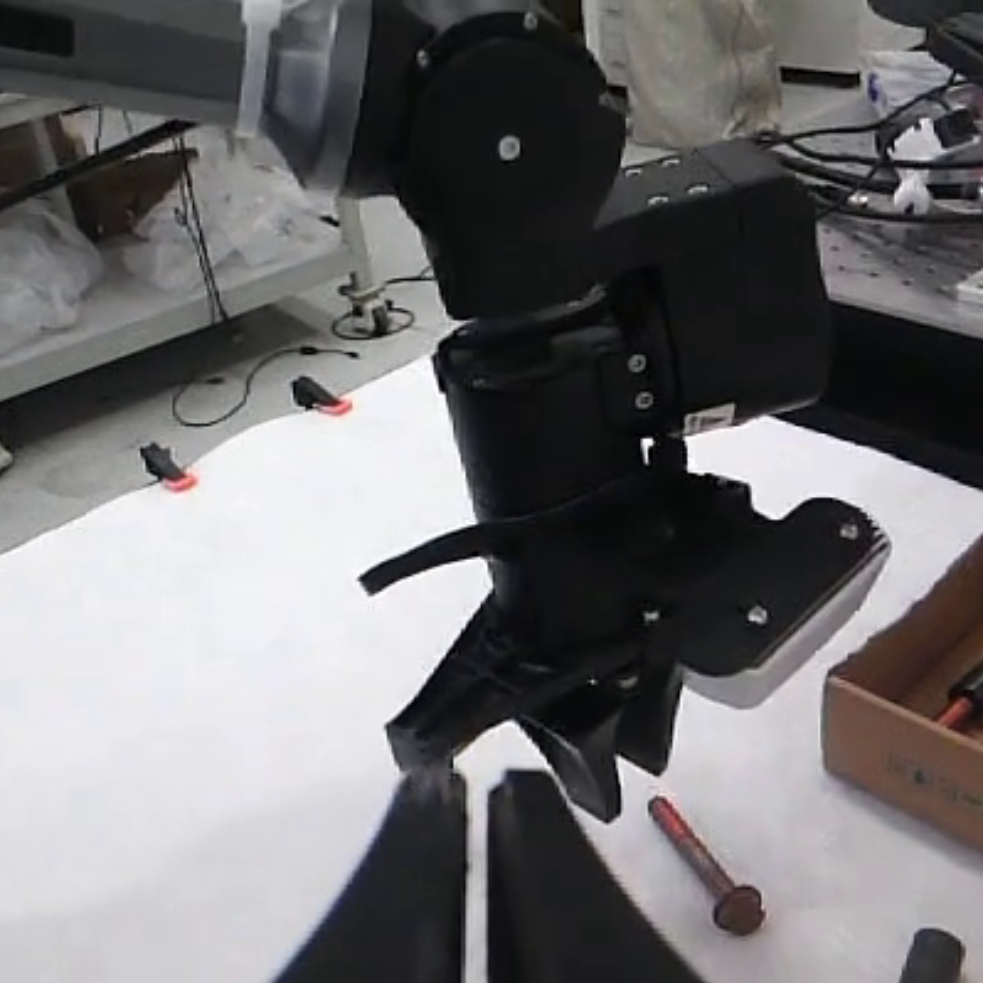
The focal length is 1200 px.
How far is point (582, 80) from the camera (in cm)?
30.1
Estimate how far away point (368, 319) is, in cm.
304.5
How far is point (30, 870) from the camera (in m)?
0.54
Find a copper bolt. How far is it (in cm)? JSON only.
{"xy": [737, 905], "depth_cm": 45.3}
